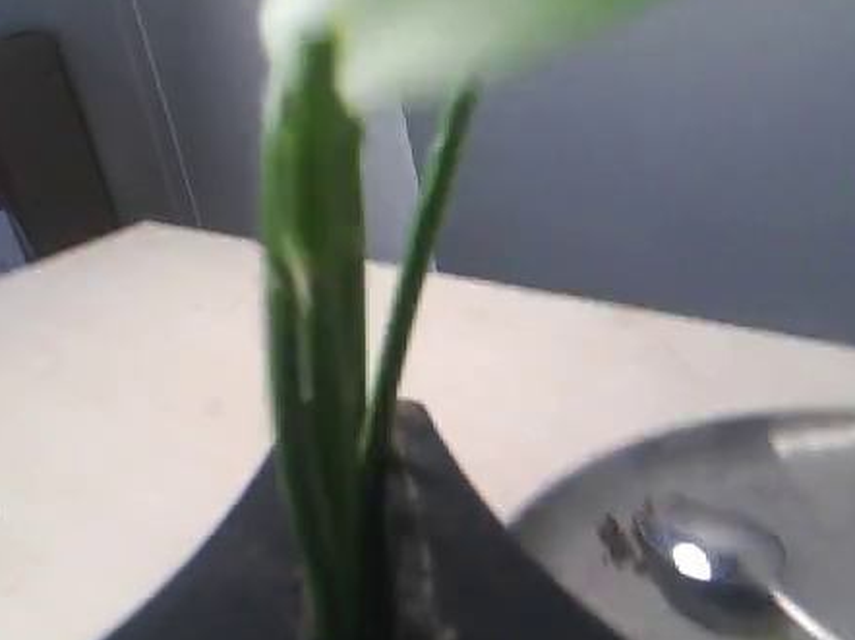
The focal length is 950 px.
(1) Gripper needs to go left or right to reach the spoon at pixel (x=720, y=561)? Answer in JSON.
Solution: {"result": "right"}
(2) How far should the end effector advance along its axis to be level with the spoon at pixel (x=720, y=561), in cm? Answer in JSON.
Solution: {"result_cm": 14.9}
